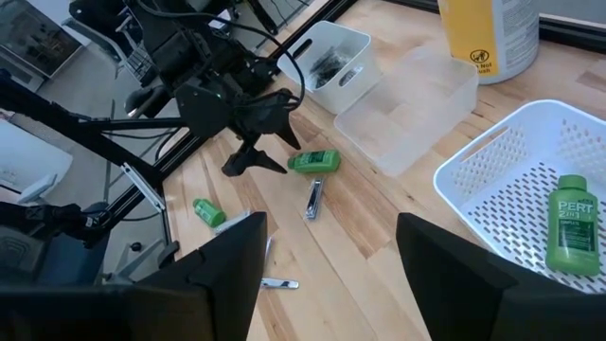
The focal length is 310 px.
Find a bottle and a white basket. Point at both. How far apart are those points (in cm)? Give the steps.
Bottle: at (573, 255), depth ≈ 28.1 cm
White basket: at (495, 181), depth ≈ 36.4 cm
Offset across the image ≈ 6.9 cm
Depth offset = 36.4 - 28.1 = 8.3 cm
Distance = sqrt(offset across the image^2 + depth offset^2) = sqrt(6.9^2 + 8.3^2) = 10.8 cm
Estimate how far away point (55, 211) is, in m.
0.77
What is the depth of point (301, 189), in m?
0.55
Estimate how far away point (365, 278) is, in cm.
40.2
